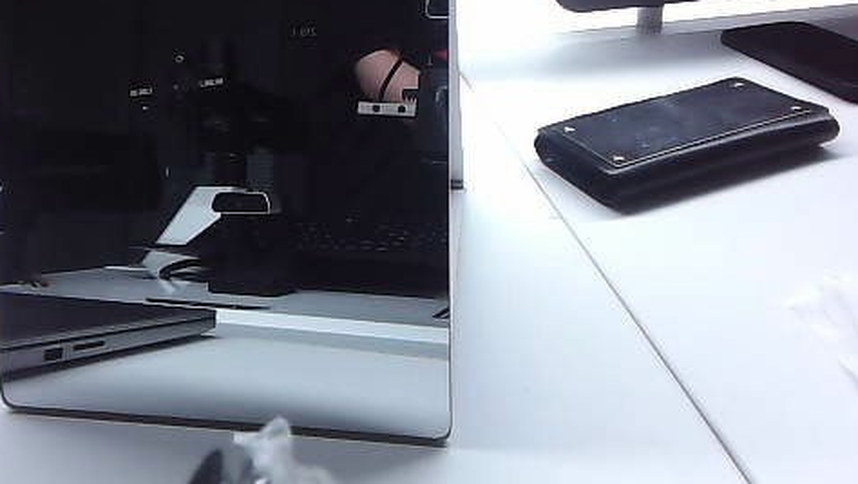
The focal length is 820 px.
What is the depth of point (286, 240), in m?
0.319
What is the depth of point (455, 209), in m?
0.494
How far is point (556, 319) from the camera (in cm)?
38.8
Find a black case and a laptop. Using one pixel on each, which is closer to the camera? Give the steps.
Black case: at (630, 153), depth: about 48.6 cm
Laptop: at (46, 330), depth: about 34.7 cm
Depths: 34.7 < 48.6
Closer to the camera: laptop
